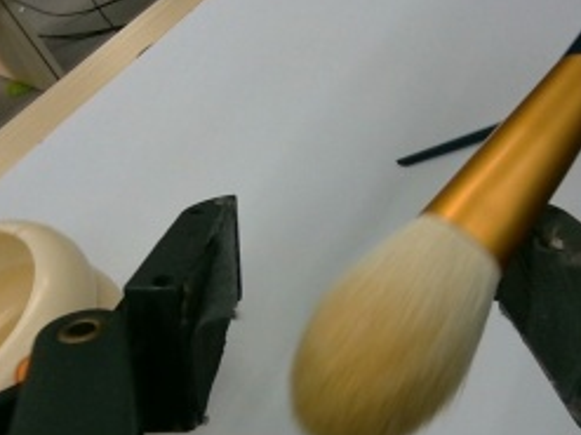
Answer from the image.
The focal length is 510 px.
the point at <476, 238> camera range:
8.2cm.
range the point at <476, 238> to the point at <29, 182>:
40.7cm.
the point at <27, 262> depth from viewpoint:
24.8cm.
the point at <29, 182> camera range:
41.3cm.
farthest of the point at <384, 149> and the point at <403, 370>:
The point at <384, 149>.
